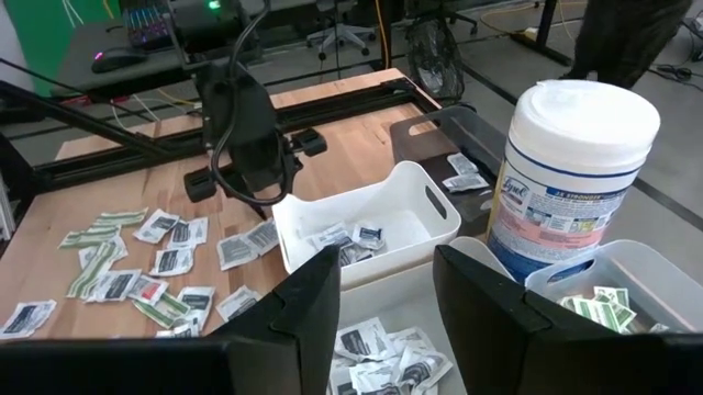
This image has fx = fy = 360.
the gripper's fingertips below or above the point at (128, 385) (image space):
Above.
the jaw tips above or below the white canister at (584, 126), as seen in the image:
Below.
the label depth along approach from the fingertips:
18.8 cm.
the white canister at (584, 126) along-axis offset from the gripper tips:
17.3 cm.
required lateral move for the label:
Right.
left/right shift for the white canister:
Right by 16.0 cm.
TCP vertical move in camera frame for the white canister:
Up.
